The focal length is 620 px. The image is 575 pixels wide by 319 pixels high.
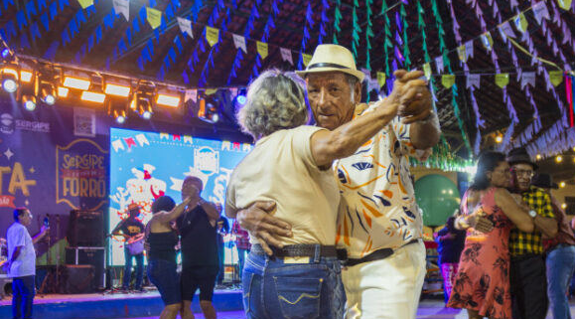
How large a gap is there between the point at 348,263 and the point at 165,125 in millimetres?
13913

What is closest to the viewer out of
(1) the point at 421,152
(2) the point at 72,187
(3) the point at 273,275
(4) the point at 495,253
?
(3) the point at 273,275

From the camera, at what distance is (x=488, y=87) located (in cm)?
1572

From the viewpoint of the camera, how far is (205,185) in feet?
50.5

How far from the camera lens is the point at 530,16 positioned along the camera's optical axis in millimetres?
11363

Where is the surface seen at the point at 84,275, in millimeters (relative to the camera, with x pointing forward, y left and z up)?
(13134, 4061, -2359)

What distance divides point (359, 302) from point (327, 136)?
738mm

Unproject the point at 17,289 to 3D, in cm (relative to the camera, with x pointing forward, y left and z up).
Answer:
(901, 368, -179)

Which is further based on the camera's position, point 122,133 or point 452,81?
point 122,133

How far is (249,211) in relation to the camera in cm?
198

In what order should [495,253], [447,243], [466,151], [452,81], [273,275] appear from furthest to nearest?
1. [466,151]
2. [452,81]
3. [447,243]
4. [495,253]
5. [273,275]

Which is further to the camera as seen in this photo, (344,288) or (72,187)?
(72,187)

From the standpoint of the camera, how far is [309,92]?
91.9 inches

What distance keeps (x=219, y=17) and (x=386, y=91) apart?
451 centimetres

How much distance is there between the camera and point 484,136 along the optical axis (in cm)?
1943

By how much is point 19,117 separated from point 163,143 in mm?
3021

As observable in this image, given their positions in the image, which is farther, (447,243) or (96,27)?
(96,27)

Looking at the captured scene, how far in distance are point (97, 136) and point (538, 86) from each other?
10.6m

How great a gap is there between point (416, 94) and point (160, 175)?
1342cm

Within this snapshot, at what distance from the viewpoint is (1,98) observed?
45.1 feet

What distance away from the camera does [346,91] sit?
7.66 ft

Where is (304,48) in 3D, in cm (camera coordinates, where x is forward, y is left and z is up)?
(1372, -39, 243)

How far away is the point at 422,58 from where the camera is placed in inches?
614
